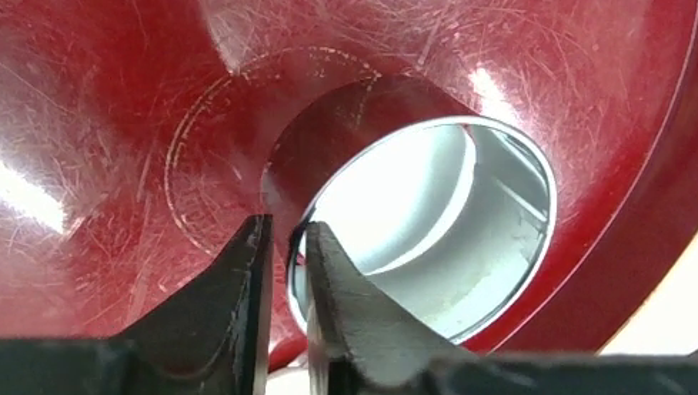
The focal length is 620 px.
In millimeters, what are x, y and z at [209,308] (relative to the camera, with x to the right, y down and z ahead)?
(-21, 16, 89)

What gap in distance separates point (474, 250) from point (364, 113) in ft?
0.193

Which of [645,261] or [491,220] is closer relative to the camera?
[491,220]

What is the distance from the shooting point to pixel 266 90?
6.11 inches

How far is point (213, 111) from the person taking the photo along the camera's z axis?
0.152 metres

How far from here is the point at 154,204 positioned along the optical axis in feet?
0.525

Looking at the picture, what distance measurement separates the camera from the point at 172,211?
16.4 centimetres

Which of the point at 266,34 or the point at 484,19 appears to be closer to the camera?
the point at 266,34

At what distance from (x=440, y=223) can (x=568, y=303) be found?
9.2cm

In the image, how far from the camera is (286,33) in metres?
0.149

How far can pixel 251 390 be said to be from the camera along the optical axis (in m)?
0.107

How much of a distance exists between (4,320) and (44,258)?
0.023 m

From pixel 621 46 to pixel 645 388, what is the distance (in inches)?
7.28

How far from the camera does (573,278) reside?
0.839 ft

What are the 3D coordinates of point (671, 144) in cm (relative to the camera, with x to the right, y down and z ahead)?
(11.2, -1.9, 22.7)

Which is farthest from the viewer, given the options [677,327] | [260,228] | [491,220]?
[677,327]

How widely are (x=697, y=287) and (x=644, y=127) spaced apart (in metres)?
0.127

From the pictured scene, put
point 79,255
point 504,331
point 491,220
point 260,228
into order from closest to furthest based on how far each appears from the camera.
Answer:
point 260,228, point 79,255, point 491,220, point 504,331

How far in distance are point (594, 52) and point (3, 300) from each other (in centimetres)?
18.5

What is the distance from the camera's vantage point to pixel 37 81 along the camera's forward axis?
0.428ft

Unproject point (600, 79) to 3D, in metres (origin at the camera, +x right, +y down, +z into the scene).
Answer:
(0.078, -0.038, 0.201)

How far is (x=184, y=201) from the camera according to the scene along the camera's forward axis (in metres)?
0.164
